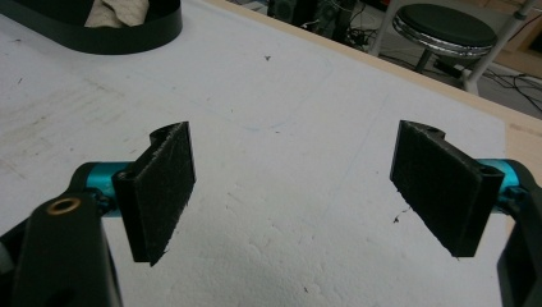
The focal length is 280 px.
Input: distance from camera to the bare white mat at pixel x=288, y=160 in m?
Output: About 0.228 meters
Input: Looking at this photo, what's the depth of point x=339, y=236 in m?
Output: About 0.186 meters
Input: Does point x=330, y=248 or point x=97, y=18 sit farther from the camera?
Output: Point x=97, y=18
